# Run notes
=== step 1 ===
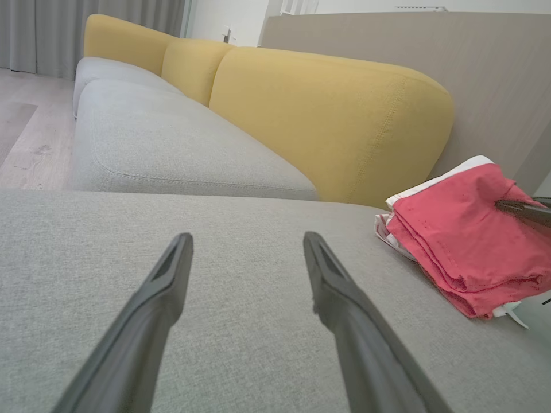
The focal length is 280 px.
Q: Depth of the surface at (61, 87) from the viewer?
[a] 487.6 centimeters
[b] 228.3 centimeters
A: b
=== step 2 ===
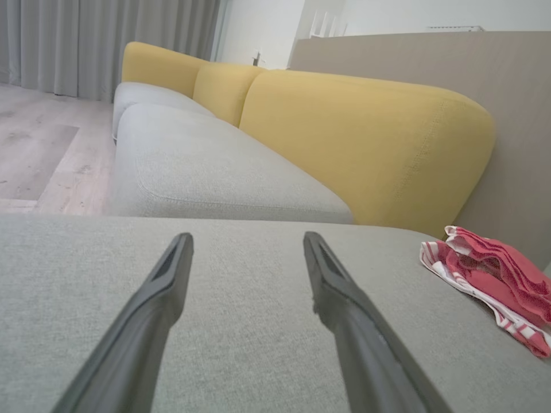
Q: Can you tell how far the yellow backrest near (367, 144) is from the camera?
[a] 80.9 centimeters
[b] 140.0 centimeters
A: a
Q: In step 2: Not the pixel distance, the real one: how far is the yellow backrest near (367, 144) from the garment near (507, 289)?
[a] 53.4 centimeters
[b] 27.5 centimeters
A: a
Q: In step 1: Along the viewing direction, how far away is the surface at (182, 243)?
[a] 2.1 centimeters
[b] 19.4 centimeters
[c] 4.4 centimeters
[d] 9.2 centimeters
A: d
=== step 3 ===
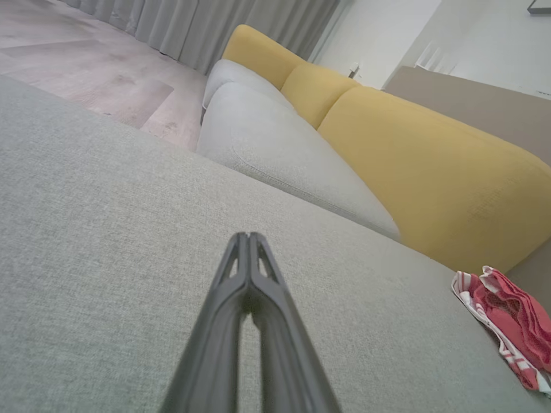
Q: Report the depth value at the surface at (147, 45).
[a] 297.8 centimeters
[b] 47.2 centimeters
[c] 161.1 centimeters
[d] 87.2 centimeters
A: a
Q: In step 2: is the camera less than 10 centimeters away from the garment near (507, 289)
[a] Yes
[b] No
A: b
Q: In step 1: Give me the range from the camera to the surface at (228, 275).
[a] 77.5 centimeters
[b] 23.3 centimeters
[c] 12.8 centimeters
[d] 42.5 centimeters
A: b
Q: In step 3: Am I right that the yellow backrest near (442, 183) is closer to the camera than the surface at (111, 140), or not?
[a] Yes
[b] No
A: b
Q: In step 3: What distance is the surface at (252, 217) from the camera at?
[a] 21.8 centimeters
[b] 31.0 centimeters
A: b
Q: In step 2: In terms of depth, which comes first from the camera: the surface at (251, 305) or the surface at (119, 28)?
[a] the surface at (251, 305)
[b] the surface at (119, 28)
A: a
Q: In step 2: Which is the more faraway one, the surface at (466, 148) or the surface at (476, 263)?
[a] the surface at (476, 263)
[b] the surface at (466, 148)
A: b
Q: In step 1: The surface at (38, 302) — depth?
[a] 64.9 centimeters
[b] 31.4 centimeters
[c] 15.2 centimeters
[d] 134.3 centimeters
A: c
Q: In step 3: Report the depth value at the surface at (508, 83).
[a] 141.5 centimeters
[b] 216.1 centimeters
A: a
